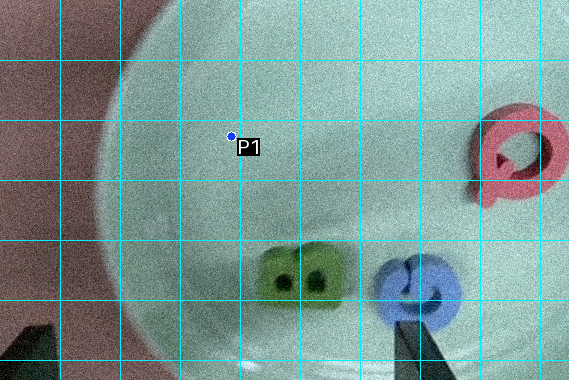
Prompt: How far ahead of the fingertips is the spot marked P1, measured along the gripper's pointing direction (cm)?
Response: approximately 4.1 centimetres

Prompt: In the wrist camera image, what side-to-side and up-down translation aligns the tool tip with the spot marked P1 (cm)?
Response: 0.0 centimetres to the right and 5.1 centimetres up

